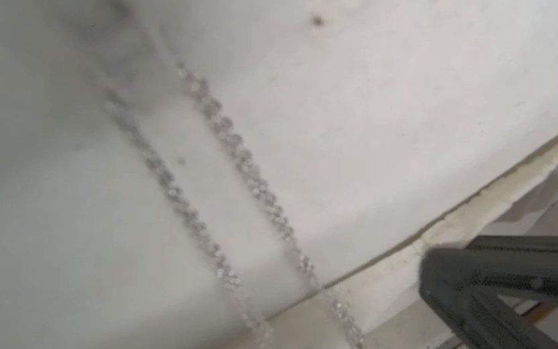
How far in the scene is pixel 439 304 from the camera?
0.376 feet

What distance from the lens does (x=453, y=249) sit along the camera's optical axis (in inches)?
4.62

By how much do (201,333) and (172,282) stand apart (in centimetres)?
2.4

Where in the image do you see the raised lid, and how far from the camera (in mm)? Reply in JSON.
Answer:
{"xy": [398, 65], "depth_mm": 68}

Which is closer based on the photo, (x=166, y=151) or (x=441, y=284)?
(x=166, y=151)

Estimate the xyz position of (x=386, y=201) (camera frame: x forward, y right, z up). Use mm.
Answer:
(97, 24, -6)

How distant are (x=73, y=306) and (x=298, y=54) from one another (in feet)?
0.178

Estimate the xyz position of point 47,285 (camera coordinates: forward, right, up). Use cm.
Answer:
(7.6, -3.4, -1.6)

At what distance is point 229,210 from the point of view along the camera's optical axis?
78 millimetres

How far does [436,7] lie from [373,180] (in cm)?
3.6

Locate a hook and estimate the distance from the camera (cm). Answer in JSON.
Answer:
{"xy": [89, 1], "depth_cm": 4.8}

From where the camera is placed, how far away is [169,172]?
2.64 inches

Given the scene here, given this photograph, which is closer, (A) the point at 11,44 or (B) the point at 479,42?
(A) the point at 11,44

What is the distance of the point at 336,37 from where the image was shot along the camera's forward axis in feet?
0.197

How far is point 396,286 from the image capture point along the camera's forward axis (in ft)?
0.427

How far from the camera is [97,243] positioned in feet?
0.238

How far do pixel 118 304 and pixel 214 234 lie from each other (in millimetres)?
21

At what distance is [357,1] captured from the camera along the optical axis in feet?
0.187

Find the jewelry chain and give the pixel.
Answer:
(247, 168)

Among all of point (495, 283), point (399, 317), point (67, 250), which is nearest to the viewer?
point (67, 250)
